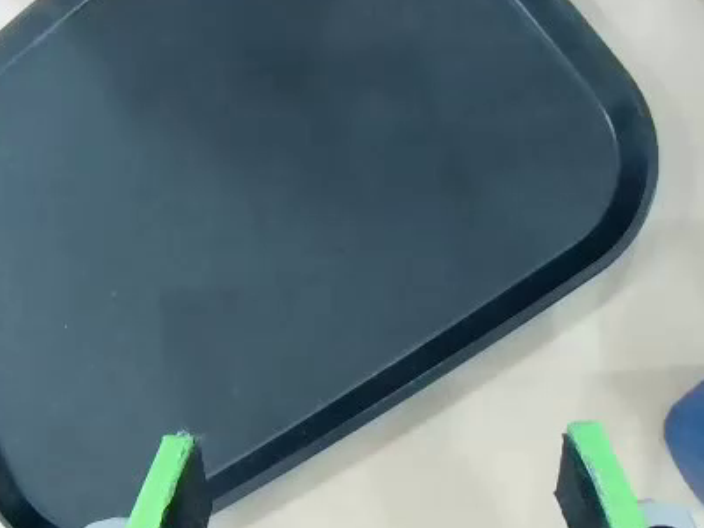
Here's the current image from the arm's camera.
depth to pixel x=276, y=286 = 10.2 in.
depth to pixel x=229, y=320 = 10.2 in.
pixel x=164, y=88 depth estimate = 11.1 in.
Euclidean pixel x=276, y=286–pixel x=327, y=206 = 1.5 in.
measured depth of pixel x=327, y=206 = 10.2 in.
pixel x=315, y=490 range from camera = 9.8 in.
